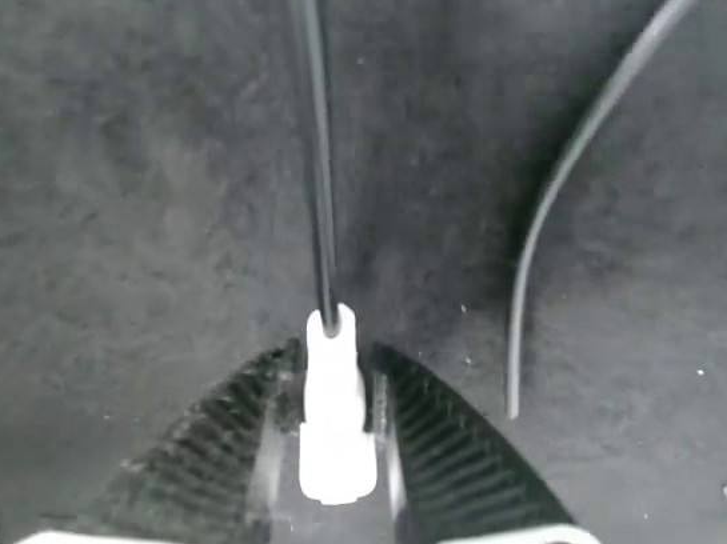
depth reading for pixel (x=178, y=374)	14.8 cm
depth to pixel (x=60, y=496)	20.1 cm
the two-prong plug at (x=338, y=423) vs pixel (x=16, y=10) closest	pixel (x=16, y=10)
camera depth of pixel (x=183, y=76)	8.9 cm
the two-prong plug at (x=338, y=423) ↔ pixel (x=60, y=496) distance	13.2 cm
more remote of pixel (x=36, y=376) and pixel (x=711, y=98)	pixel (x=36, y=376)
